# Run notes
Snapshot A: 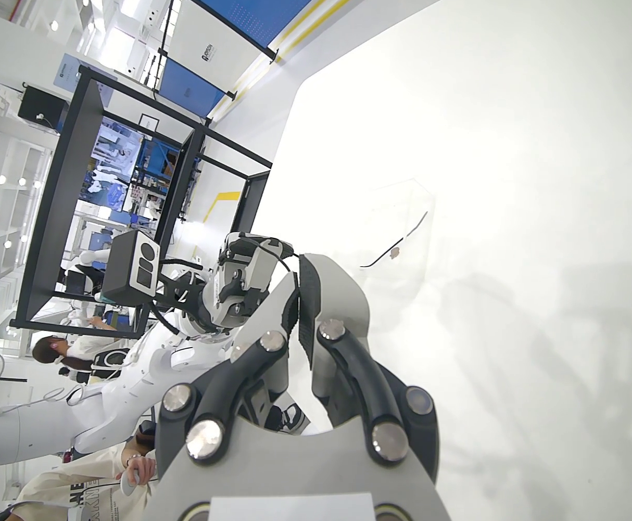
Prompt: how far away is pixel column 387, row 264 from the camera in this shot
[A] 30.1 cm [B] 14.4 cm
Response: [A] 30.1 cm

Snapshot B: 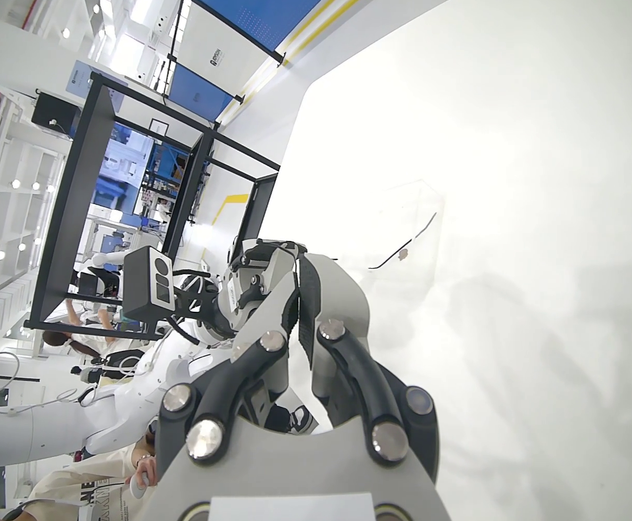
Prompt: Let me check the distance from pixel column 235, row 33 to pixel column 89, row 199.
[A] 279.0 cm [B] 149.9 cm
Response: [A] 279.0 cm

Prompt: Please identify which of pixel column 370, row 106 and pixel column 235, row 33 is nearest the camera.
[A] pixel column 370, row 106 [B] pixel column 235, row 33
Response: [A] pixel column 370, row 106

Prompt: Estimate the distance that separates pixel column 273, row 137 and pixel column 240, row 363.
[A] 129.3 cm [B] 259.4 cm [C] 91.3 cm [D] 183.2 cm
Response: [B] 259.4 cm

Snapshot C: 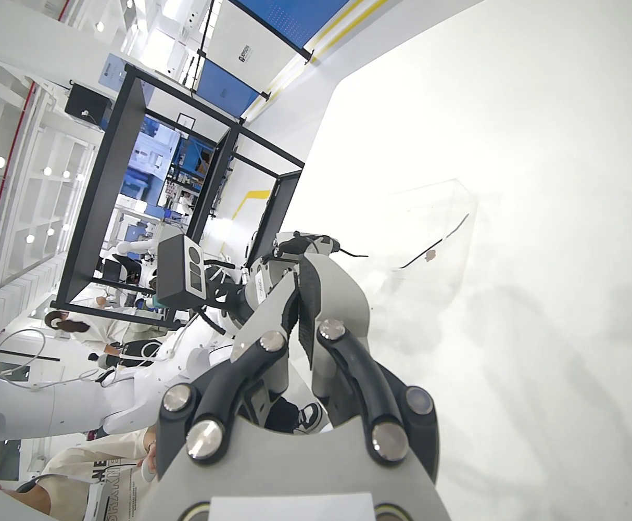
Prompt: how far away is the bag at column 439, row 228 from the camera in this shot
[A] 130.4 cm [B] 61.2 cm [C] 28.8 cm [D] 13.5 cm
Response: [C] 28.8 cm

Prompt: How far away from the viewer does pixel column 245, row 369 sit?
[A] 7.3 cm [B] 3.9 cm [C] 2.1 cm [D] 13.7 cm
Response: [A] 7.3 cm

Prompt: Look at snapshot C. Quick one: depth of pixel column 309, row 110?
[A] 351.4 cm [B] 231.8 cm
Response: [B] 231.8 cm

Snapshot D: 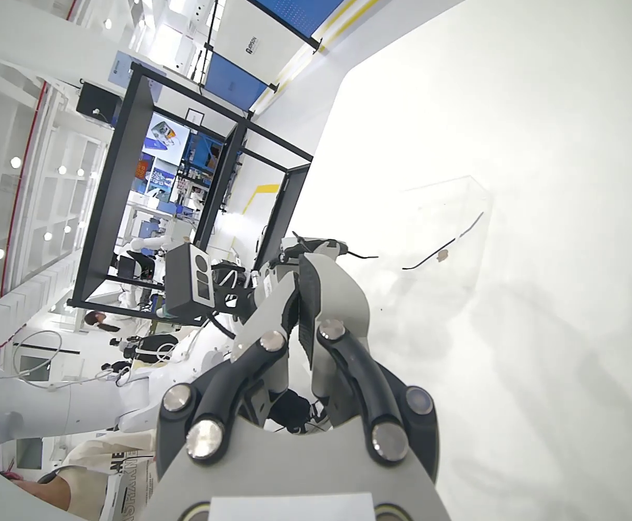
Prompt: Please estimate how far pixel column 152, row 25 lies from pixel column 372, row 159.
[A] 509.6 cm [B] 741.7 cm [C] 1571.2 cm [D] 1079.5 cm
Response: [A] 509.6 cm

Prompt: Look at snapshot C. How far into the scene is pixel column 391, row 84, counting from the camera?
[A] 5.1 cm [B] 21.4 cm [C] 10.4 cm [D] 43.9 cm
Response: [D] 43.9 cm

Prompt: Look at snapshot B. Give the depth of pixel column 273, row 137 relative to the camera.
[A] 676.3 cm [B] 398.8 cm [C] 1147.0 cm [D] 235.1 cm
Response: [D] 235.1 cm

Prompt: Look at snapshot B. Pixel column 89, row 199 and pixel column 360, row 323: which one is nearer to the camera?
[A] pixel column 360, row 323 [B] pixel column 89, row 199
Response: [A] pixel column 360, row 323

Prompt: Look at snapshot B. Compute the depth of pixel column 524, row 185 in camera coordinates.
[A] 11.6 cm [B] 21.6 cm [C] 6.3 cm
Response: [B] 21.6 cm

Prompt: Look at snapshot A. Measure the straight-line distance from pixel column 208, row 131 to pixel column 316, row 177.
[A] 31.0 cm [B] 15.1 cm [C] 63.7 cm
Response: [C] 63.7 cm

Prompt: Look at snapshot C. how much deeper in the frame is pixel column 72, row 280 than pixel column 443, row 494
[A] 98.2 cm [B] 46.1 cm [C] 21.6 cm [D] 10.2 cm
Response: [B] 46.1 cm

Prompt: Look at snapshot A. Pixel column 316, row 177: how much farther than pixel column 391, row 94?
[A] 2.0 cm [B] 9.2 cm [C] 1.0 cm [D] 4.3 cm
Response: [B] 9.2 cm

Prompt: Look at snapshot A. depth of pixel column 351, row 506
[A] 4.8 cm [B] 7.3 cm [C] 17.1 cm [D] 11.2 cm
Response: [A] 4.8 cm

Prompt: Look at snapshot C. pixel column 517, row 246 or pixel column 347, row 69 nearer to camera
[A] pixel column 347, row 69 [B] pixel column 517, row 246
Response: [B] pixel column 517, row 246

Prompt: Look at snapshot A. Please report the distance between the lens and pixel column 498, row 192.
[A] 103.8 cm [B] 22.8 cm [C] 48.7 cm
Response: [B] 22.8 cm

